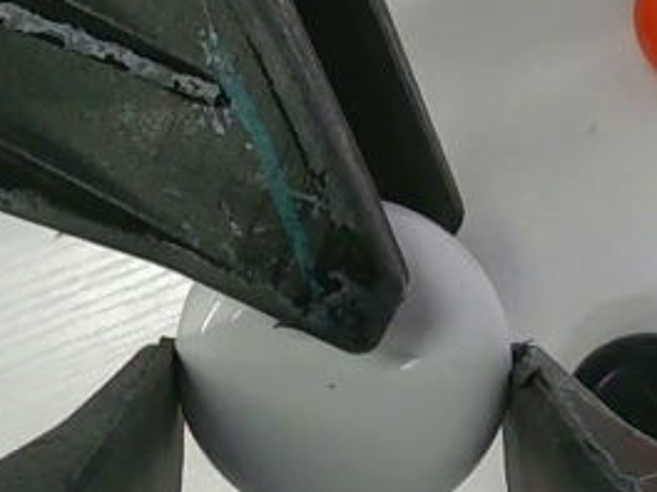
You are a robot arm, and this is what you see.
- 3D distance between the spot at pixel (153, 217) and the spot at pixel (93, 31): 2.4 cm.
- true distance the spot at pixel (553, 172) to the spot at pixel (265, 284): 18.1 cm.
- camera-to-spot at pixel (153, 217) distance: 12.4 cm.
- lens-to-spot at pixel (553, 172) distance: 28.5 cm.
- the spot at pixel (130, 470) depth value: 10.4 cm.
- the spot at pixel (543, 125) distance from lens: 28.7 cm.
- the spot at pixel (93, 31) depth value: 11.5 cm.
